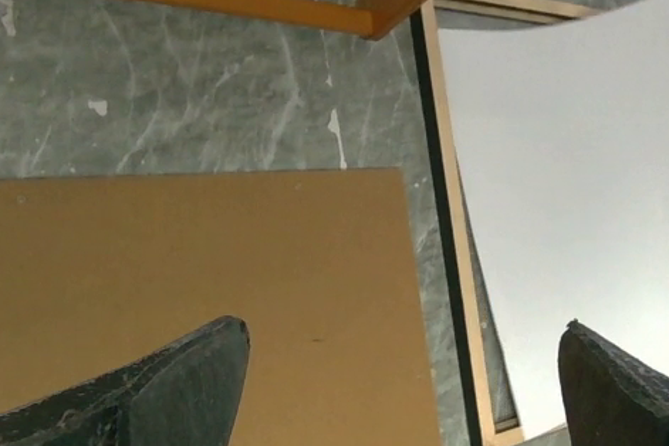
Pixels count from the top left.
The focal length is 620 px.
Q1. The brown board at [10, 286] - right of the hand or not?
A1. no

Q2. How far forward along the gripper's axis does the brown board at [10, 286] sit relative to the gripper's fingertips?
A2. 14.6 centimeters.

